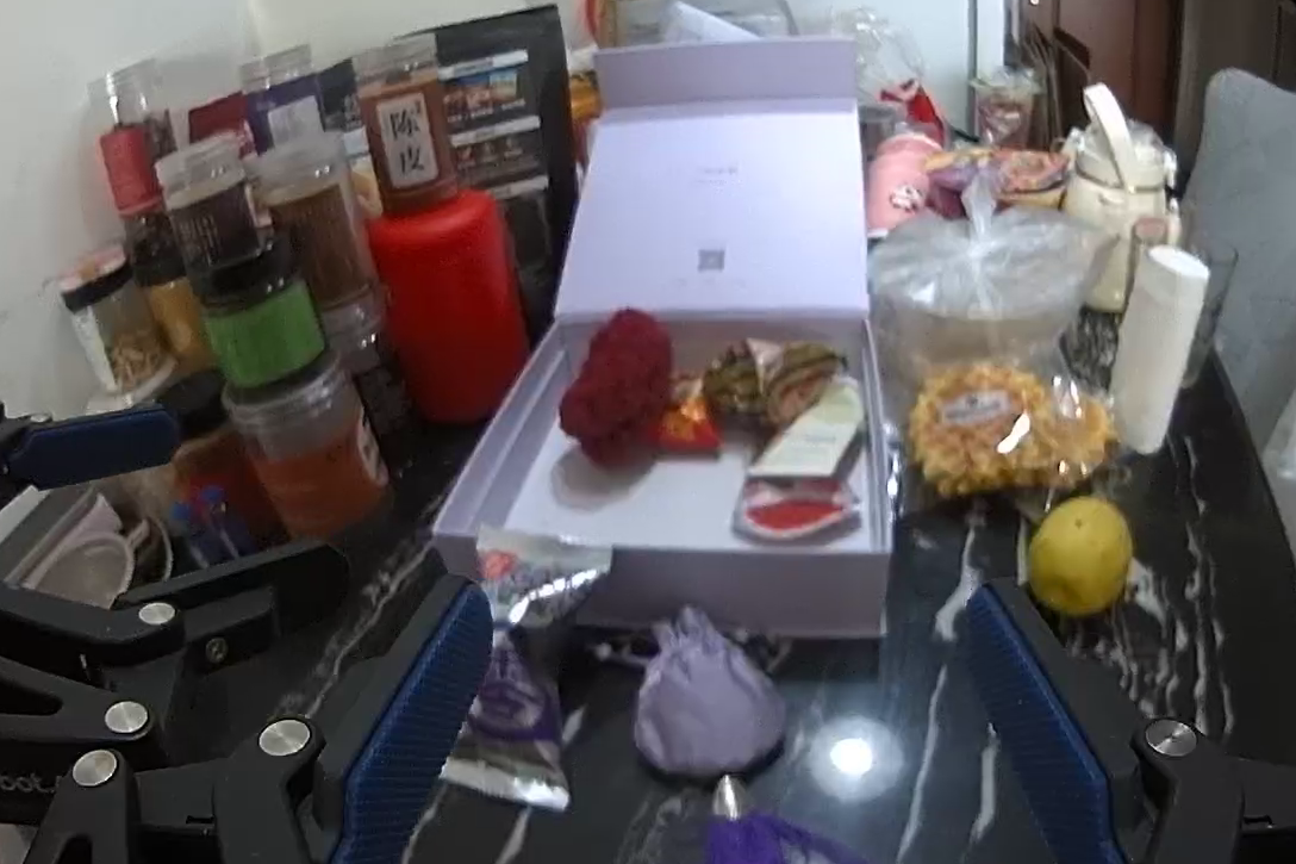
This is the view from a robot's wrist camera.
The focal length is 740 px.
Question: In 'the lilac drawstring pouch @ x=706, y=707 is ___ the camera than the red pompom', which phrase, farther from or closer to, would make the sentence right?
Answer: closer to

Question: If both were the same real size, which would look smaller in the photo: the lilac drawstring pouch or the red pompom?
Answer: the red pompom

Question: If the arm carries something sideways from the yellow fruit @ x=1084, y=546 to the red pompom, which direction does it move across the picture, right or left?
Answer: left

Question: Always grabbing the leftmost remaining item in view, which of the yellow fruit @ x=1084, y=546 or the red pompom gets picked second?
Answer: the yellow fruit

